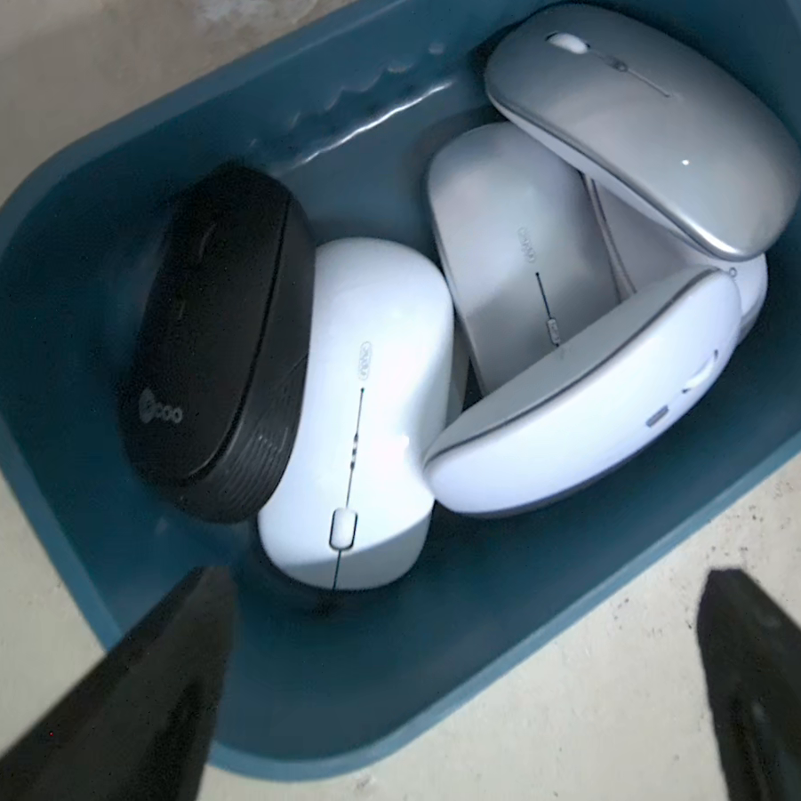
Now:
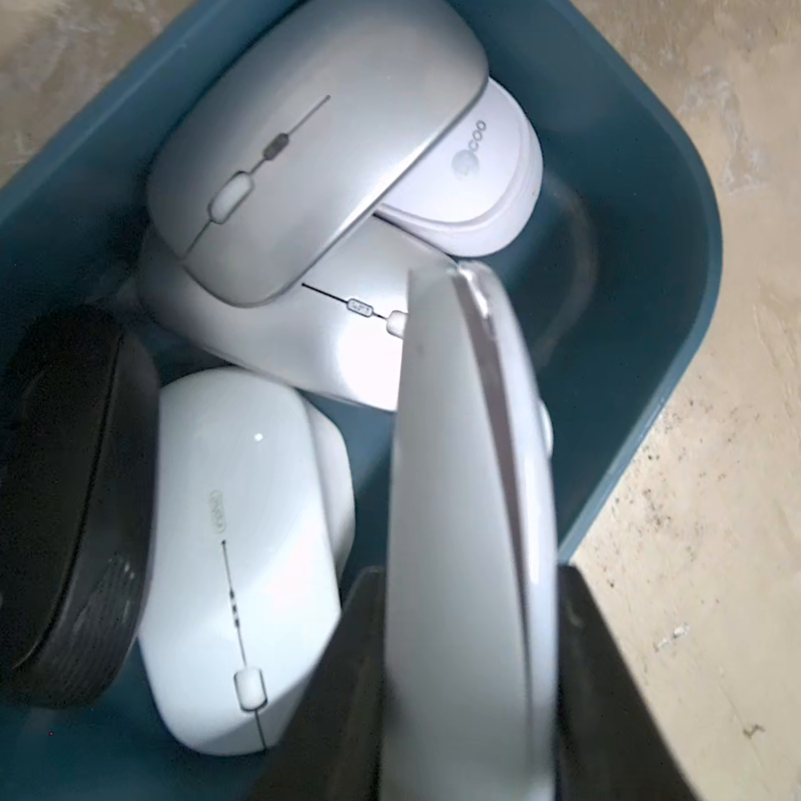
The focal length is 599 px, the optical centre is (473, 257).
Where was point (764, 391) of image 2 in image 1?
out of view
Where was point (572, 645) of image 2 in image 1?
on the gripper
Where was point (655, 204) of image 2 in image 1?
out of view
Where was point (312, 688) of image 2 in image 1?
on the gripper
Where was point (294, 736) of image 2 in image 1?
on the gripper
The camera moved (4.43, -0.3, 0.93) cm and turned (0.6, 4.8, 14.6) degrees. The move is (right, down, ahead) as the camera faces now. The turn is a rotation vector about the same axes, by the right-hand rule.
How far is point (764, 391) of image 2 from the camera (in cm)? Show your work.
Same point in image 1: out of view, so can't triangulate
Estimated depth ~ 26.6 cm
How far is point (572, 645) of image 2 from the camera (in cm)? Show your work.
Same point in image 1: it moves with the camera, so can't triangulate
Estimated depth ~ 7.5 cm
